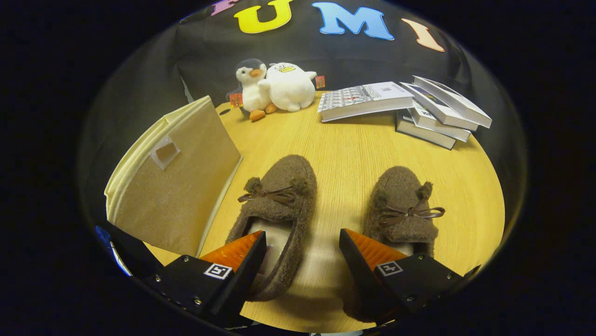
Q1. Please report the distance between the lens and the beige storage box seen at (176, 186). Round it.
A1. Approximately 16 centimeters.

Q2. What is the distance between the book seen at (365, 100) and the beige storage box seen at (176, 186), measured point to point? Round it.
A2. Around 42 centimeters, point to point.

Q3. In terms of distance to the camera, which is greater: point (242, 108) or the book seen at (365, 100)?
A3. The more distant is point (242, 108).

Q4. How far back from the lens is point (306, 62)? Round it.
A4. That's 54 centimeters.

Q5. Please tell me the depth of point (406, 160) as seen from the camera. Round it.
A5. The depth is 25 centimeters.

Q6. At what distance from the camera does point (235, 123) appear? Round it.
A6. Close to 47 centimeters.

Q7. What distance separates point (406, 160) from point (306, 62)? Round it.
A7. 67 centimeters or so.

